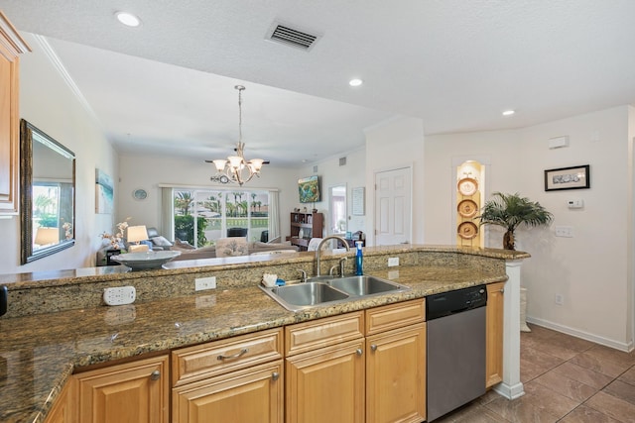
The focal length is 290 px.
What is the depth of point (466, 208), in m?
4.188
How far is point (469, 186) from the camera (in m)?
4.289
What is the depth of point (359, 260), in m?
2.174
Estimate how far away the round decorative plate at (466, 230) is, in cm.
413.7
